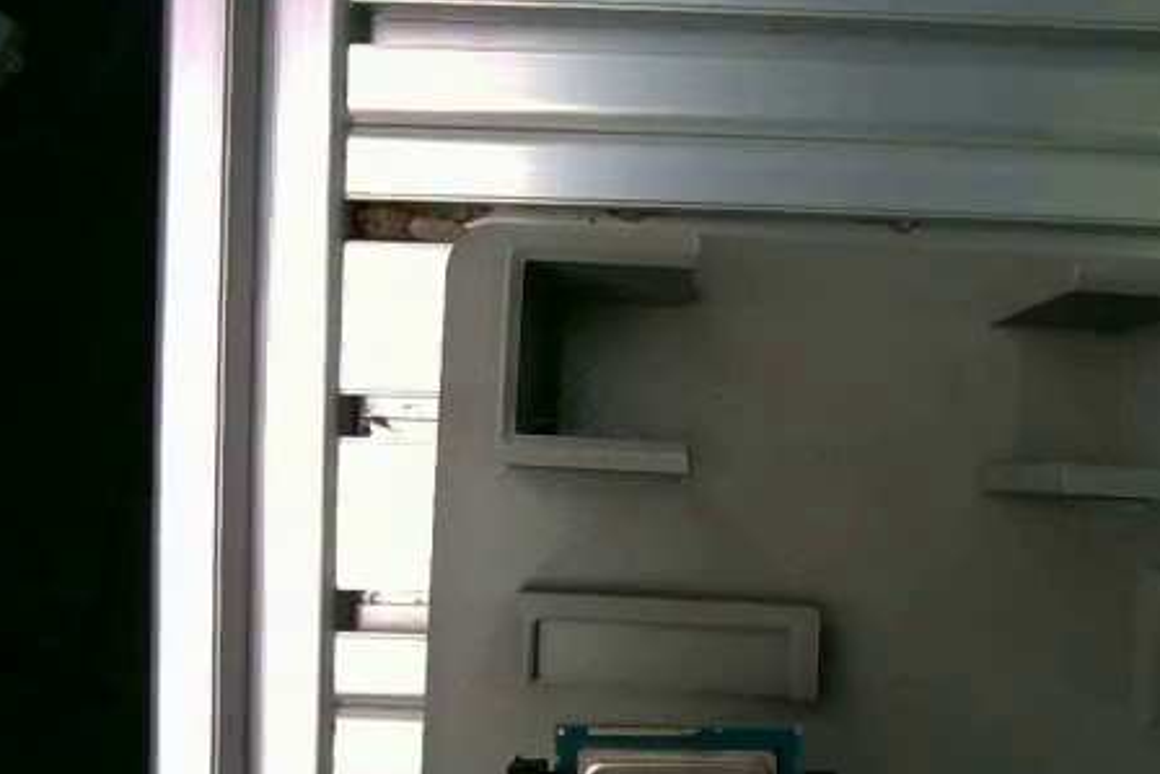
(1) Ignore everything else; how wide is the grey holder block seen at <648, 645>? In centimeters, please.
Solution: Around 1.8 centimeters
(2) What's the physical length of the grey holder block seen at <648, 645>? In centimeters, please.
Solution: Around 5.5 centimeters
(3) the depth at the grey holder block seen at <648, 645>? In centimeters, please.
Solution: Around 19.4 centimeters
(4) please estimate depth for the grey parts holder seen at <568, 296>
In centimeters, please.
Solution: Around 19.7 centimeters
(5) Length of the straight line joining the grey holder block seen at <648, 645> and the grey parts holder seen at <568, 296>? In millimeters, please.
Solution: Around 68 millimeters
